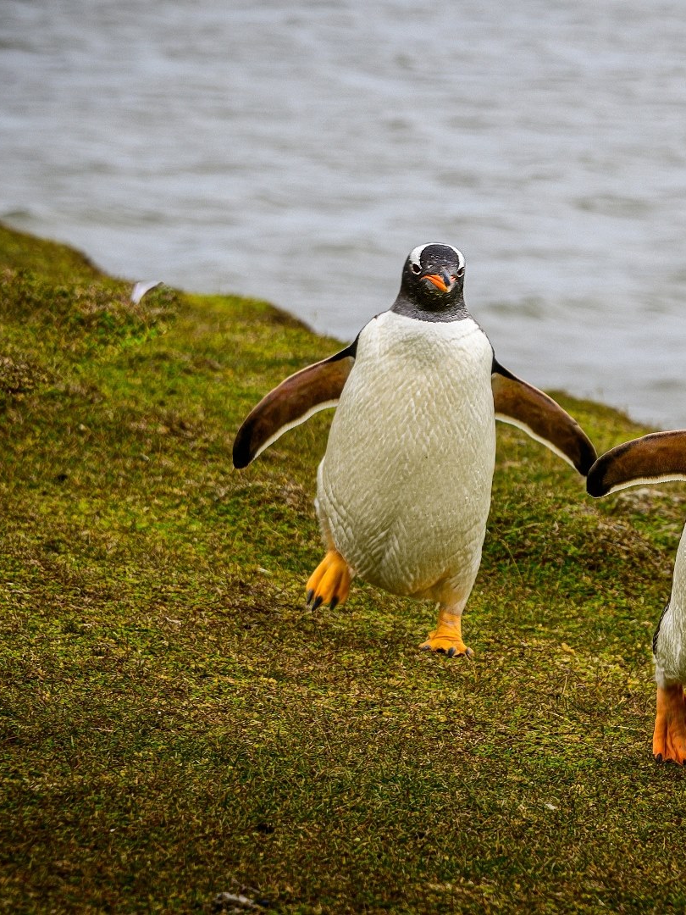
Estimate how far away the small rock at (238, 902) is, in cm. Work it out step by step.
Edge pixels: (215, 897), (262, 906)
Real span ≈ 12.3 cm
Span in the image = √((262 − 215)² + (906 − 897)²) = 48 px
Focal length ≈ 2790 px
Depth = focal length × real span ÷ span in the image = 2790 × 12.3 ÷ 48 = 714.9 cm
